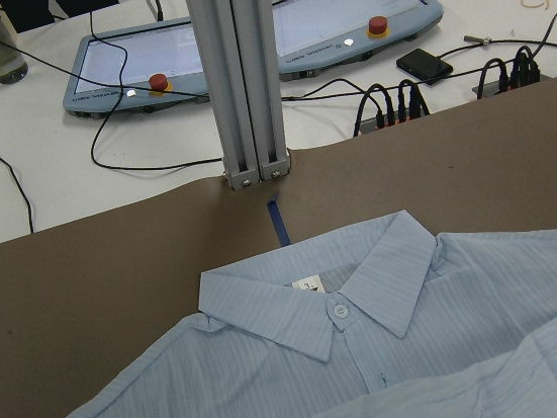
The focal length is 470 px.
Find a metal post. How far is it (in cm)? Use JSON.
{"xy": [240, 91], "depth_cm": 40.4}
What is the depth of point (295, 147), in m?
0.675
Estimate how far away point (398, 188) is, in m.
0.470
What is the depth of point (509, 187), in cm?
45.0
